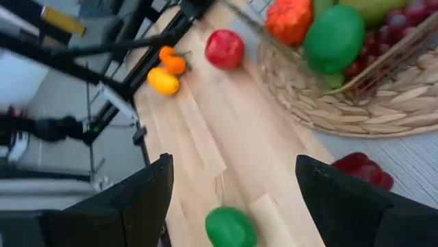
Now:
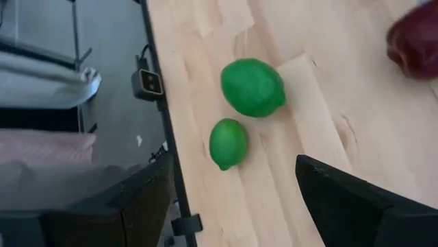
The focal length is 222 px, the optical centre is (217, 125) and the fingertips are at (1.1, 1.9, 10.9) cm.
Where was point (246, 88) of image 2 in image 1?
[224, 237]
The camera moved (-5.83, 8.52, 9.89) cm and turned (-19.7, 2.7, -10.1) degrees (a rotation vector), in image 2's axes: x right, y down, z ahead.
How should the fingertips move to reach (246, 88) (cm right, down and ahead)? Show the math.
Match in image 1: (224, 237)
Lens distortion: small
Corrected for the turn = (224, 237) rotated by (19.7, -2.7, 10.1) degrees = (202, 152)
Shift in y = 152 - 88 = 64 px
Pixels from centre = 152 - 125 = 27 px
Depth = (focal length * move down - pixels from centre * move ahead) / shift = (222 * 8.52 - 27 * 9.89) / 64 = (1891.44 - 267.03) / 64 = 1624.41 / 64 = 25.4 cm
Right of the camera = (x - centre x) * depth / focal length = (246 - 217) * 25.4 / 222 = 3.3 cm
Down from the camera = (y - centre y) * depth / focal length = (88 - 125) * 25.4 / 222 = -4.2 cm
Offset = (right, down, depth) - fingertips = (3.3, -4.2, 25.4) - (1.1, 1.9, 10.9) = (2.2, -6.1, 14.5) cm
If I closed now, would that point be between the fingertips? no
